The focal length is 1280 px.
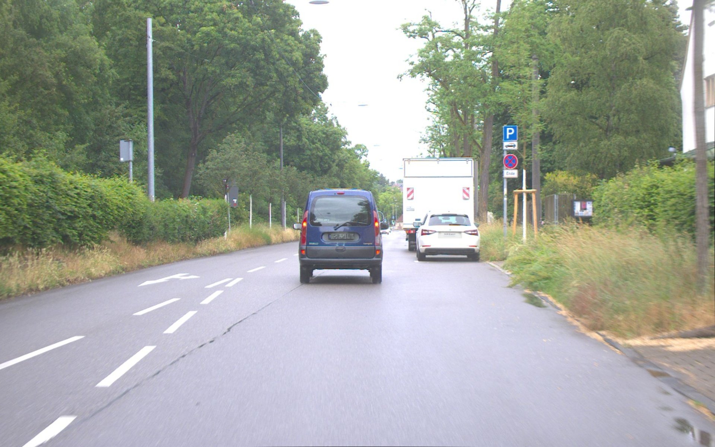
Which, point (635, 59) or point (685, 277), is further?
point (635, 59)

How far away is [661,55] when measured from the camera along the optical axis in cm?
5908

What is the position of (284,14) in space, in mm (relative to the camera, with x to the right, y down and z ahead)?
(-4303, -12351, 77615)

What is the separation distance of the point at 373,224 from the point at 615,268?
731 centimetres

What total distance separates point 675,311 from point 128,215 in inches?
795

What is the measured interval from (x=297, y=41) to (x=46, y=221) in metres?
51.5

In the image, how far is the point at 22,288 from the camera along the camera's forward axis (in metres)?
22.5

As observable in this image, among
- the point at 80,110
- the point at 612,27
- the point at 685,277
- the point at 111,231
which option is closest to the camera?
the point at 685,277

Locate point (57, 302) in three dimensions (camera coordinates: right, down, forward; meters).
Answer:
(-4.74, 1.32, 20.34)

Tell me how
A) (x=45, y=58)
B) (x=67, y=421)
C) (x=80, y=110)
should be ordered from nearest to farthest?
(x=67, y=421)
(x=45, y=58)
(x=80, y=110)

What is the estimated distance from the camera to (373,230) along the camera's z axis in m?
23.8

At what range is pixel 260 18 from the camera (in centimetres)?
7662

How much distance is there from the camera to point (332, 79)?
260 ft

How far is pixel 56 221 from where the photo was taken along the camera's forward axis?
86.0ft

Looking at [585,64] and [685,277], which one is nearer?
[685,277]

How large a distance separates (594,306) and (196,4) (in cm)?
6165

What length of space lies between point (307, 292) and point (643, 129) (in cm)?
3914

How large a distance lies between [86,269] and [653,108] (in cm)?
3654

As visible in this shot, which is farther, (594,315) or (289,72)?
(289,72)

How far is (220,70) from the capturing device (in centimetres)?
7754

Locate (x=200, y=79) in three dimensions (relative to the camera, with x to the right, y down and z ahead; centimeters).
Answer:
(-962, -862, 7926)

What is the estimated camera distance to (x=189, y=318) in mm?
16878

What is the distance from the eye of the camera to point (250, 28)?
7322cm
